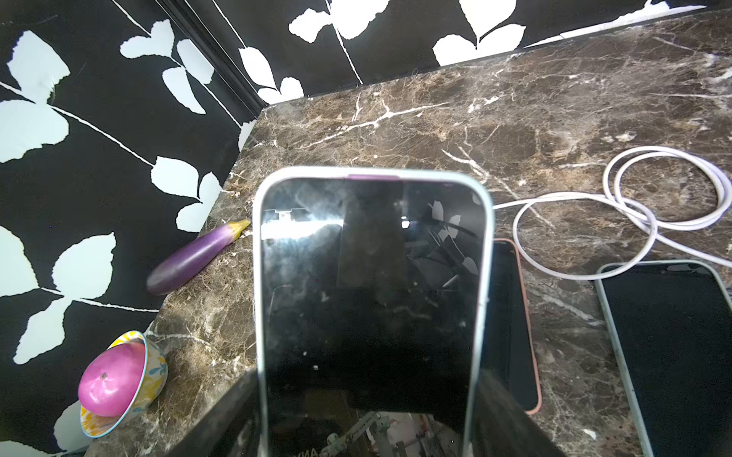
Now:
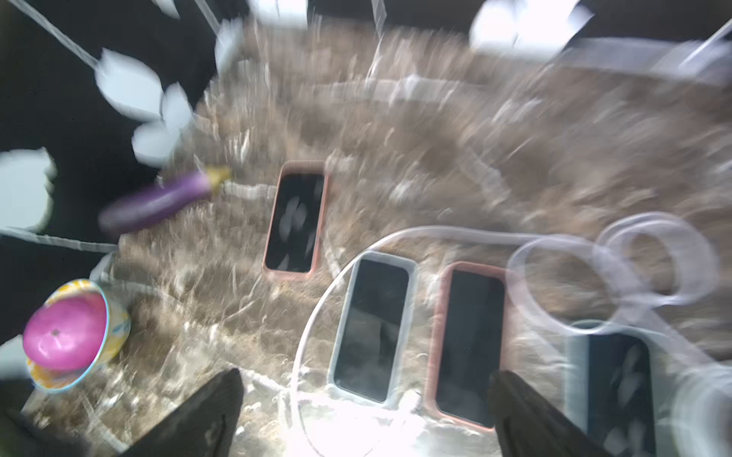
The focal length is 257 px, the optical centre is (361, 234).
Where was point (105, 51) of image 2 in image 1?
[159, 158]
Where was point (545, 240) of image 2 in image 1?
[535, 204]
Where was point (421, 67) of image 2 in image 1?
[392, 105]
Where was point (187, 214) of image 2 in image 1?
[216, 266]
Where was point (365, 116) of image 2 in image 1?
[353, 152]
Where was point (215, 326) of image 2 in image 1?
[237, 358]
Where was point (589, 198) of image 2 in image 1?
[567, 157]
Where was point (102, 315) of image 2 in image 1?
[142, 357]
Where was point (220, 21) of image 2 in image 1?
[241, 124]
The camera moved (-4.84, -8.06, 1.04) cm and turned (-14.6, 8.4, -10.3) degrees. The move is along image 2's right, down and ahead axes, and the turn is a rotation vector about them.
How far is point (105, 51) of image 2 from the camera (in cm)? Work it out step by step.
In image 1: (159, 158)
Lens distortion: small, but non-square pixels can throw off triangulation
Depth by eye ≈ 36.2 cm
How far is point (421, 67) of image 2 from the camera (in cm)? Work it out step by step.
In image 1: (392, 105)
Lens distortion: small, but non-square pixels can throw off triangulation
Depth by eye ≈ 38.6 cm
